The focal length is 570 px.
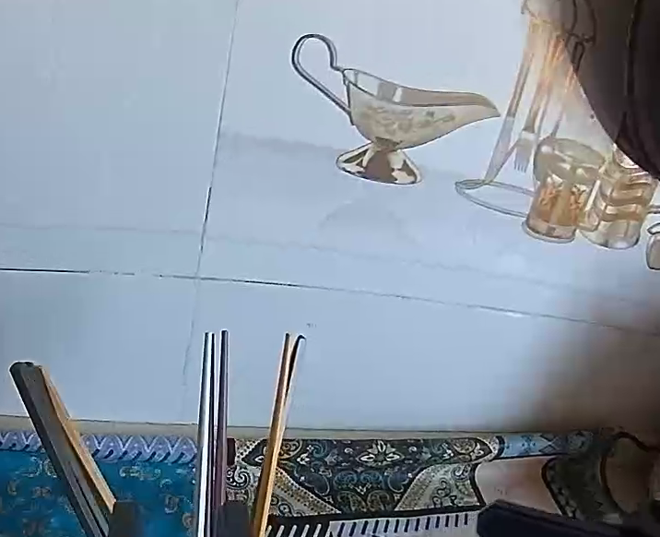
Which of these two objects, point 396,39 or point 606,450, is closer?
point 396,39

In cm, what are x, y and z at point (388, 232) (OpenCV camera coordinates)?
(3.9, -2.4, 37.1)

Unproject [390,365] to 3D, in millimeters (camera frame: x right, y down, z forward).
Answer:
(47, 72, 430)

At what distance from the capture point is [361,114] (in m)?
0.326

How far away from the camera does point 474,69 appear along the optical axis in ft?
1.076

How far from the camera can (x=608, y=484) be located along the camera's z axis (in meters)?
0.517

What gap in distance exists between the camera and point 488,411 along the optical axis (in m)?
0.485

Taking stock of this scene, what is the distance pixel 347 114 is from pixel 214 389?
173mm

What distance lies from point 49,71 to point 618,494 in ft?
2.027

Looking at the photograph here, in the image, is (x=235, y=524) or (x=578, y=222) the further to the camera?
(x=578, y=222)

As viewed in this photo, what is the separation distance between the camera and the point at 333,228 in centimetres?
35.9

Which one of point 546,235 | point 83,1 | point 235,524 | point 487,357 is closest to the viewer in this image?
point 235,524

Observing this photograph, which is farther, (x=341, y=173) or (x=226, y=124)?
(x=341, y=173)

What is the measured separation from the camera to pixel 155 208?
1.051 feet

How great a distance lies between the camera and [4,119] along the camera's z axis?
26.7cm

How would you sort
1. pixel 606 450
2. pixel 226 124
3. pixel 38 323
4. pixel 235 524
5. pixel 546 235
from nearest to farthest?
pixel 235 524
pixel 226 124
pixel 38 323
pixel 546 235
pixel 606 450

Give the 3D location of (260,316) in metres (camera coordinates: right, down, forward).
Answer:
(-0.047, 0.032, 0.377)

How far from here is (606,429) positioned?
0.540 m

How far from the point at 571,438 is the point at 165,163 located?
446 mm

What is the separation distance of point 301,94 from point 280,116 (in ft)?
0.058

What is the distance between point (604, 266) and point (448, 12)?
0.804 ft

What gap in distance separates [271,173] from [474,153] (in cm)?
13.2

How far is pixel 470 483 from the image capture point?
0.503 m
